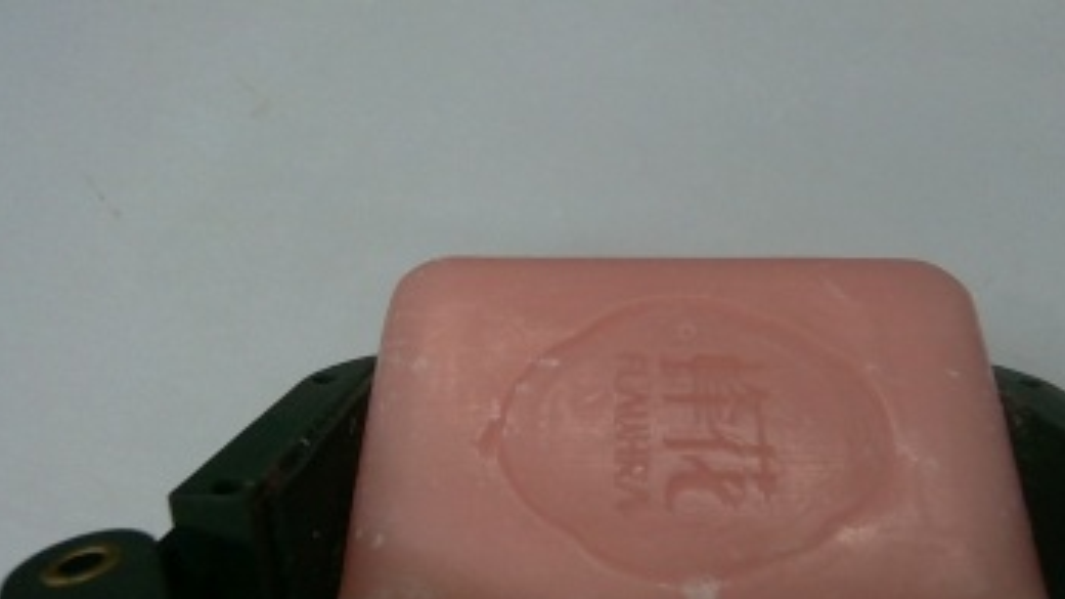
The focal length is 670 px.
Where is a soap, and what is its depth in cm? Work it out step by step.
Location: (689, 493)
Edges: (360, 474), (1014, 474)
Apparent size = 1014 − 360 = 654 px
True size ≈ 7.5 cm
Distance from the camera = focal length × true size / apparent size = 670 × 7.5 / 654 = 7.7 cm
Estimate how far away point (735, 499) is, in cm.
7.2
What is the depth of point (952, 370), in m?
0.080
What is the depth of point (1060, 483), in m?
0.074
